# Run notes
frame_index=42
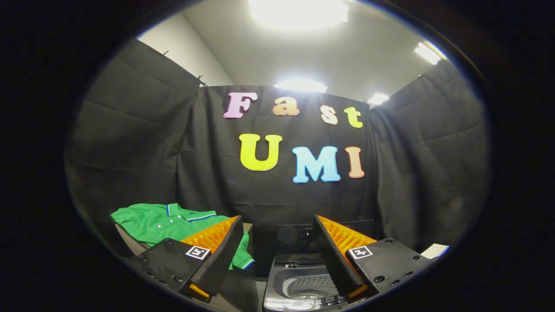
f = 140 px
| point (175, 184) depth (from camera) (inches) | 31.4 |
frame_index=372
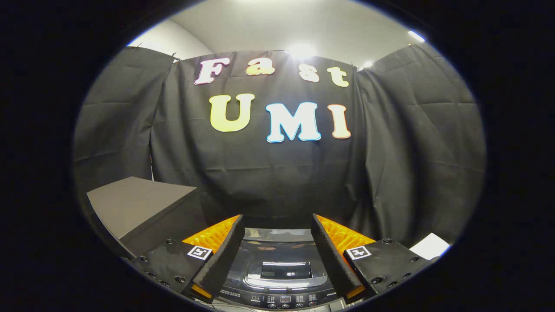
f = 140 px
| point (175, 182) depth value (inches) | 32.3 |
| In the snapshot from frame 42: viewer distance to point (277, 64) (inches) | 76.0 |
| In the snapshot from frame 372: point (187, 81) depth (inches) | 29.9 |
